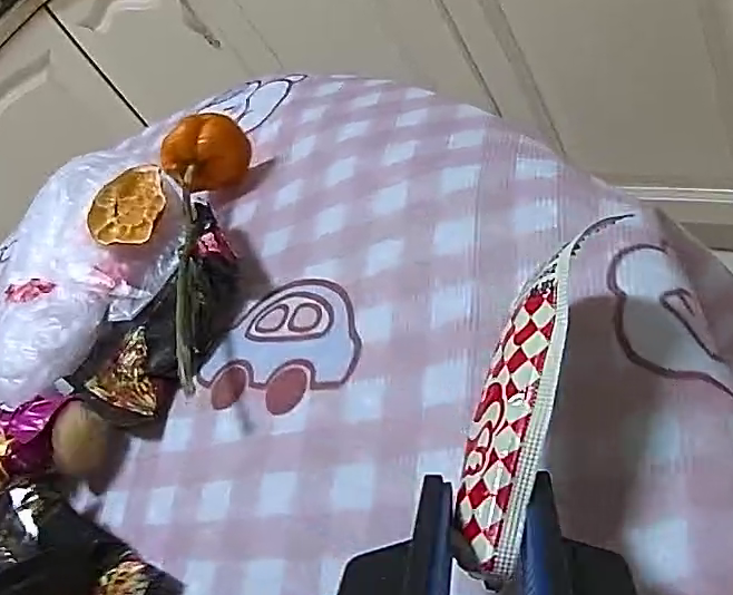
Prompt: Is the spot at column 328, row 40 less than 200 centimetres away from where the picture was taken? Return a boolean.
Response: true

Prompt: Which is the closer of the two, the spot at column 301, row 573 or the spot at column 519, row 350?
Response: the spot at column 519, row 350

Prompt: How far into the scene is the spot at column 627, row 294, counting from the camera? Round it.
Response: roughly 15 centimetres

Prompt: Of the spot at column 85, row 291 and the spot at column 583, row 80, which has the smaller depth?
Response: the spot at column 85, row 291

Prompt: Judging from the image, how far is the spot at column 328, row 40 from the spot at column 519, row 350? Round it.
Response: roughly 91 centimetres

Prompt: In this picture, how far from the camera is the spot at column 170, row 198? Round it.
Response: roughly 25 centimetres

